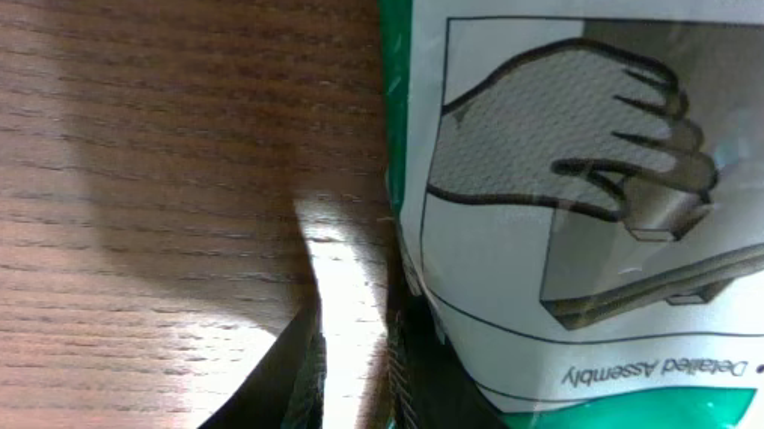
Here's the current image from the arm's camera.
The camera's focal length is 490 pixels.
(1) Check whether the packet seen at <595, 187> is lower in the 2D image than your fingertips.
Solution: no
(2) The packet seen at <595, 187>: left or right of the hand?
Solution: right
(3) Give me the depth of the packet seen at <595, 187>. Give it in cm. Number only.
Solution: 6.3
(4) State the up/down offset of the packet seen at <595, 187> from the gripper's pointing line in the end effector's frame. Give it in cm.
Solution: up: 4.1
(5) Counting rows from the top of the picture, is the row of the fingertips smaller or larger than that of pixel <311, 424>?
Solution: smaller
